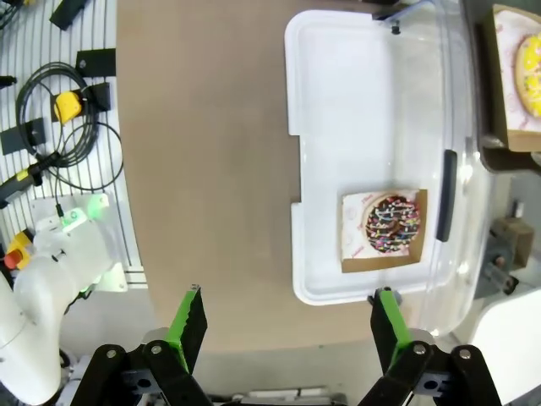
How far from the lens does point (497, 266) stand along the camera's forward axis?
1094 mm

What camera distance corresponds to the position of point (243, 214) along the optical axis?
470 mm

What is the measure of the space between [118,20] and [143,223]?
330 millimetres

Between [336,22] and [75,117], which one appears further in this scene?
[75,117]

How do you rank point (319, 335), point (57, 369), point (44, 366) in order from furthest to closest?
point (319, 335), point (57, 369), point (44, 366)

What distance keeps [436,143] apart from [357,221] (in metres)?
0.186

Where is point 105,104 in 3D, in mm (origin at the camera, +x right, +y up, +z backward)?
(-331, 211, -524)

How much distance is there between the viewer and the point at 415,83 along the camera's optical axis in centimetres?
41.1

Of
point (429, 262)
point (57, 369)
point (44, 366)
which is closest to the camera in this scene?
point (44, 366)

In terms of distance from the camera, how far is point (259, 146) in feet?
1.441

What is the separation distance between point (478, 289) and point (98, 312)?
2.056 meters

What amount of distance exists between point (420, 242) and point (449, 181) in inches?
9.07

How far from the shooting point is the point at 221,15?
0.377 metres

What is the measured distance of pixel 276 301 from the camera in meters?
0.521

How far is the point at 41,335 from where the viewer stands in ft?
1.118

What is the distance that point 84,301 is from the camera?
5.057 ft

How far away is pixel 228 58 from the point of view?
0.398 meters

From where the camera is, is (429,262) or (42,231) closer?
(429,262)

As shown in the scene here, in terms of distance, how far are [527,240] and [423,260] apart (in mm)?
1490

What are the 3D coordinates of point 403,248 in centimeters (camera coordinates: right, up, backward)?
(21.6, -6.2, -46.7)

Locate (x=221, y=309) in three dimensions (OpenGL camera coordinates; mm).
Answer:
(-89, -175, -521)

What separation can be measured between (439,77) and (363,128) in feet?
0.531
